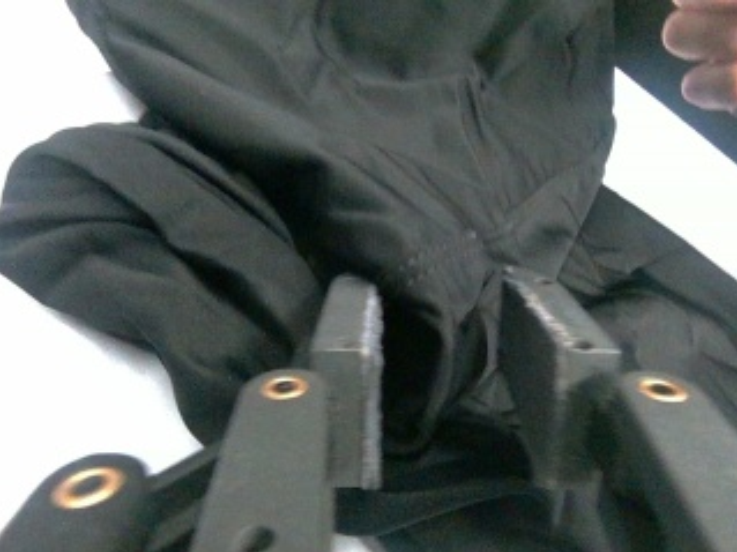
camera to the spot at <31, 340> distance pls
9.1 centimeters
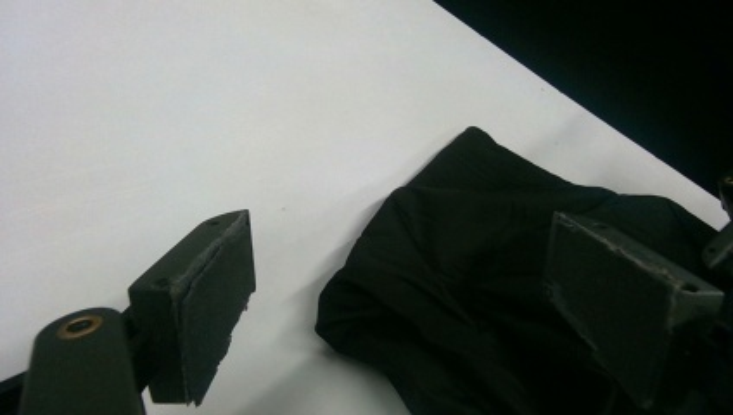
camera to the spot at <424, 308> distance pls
17.0 centimeters
